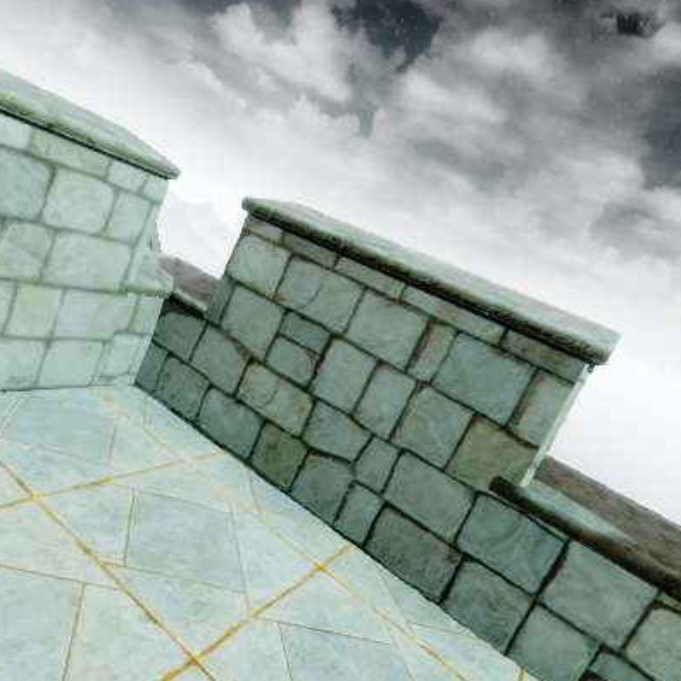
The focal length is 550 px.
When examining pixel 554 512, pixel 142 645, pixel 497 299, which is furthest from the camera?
pixel 497 299

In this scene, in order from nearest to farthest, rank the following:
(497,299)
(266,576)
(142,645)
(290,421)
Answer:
(142,645)
(266,576)
(497,299)
(290,421)

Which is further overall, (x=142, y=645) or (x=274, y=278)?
(x=274, y=278)

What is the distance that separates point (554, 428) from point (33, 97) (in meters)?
3.22

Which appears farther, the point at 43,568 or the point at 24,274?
the point at 24,274

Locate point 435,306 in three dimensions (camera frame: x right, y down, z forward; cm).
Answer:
(52, -20, 322)

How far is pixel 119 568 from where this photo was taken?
7.50 feet

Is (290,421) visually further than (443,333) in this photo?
Yes

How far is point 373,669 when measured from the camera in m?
2.45

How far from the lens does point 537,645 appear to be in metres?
2.97

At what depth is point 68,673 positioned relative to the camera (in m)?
1.74

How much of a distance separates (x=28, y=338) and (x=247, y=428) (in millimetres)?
1505

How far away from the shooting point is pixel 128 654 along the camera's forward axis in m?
1.92

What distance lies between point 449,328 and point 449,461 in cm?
74

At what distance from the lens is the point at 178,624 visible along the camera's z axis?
215 cm

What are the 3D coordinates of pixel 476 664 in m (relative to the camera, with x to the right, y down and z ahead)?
(0.66, 1.60, 2.84)

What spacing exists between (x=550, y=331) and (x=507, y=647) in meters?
1.66

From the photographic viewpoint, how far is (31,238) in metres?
2.90

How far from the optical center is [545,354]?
298 centimetres

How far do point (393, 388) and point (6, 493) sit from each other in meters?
2.10

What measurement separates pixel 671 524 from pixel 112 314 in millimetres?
3583

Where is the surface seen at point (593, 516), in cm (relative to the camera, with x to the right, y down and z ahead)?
(128, 90, 301)

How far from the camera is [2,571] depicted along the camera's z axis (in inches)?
77.8
